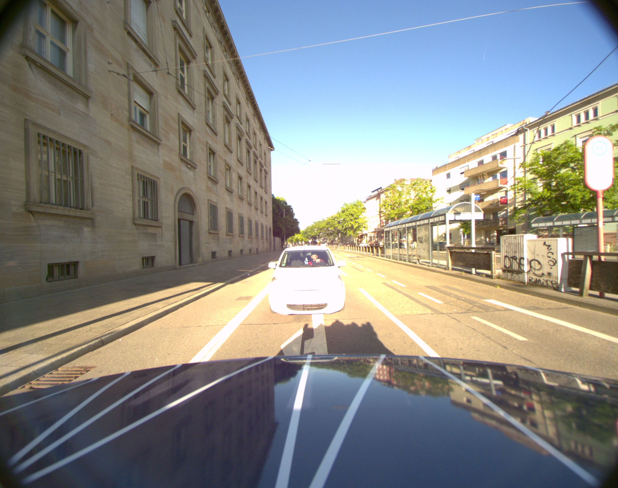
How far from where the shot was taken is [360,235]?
2992 inches

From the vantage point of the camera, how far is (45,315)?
4.92 metres

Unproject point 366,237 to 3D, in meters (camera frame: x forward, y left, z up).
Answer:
(72.27, -18.64, 3.10)

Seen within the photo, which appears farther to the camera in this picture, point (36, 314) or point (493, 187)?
point (493, 187)

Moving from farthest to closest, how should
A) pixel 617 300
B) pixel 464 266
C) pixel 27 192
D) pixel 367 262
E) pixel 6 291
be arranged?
pixel 367 262 > pixel 464 266 > pixel 27 192 > pixel 6 291 > pixel 617 300

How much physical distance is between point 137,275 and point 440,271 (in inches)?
527

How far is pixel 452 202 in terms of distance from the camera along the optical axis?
39.2 meters

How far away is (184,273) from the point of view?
1134 centimetres

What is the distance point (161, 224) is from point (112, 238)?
280cm

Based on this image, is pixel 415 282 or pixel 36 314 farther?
pixel 415 282

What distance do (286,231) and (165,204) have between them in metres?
42.3

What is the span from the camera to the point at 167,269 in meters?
11.1

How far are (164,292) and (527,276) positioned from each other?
1121 cm

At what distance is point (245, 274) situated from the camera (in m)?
11.9

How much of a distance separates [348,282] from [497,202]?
3339 cm

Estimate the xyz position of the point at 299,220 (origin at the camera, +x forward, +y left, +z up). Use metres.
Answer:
(62.03, 2.97, 7.44)

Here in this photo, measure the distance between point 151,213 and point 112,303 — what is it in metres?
5.60

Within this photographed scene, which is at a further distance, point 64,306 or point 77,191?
point 77,191

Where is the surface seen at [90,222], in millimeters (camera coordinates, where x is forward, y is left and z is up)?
(7266, 7343, 803)

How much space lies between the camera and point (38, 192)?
5.90 metres

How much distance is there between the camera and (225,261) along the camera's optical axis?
1823 cm

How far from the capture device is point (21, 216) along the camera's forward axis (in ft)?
18.3

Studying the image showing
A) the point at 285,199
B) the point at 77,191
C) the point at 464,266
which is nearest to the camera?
the point at 77,191
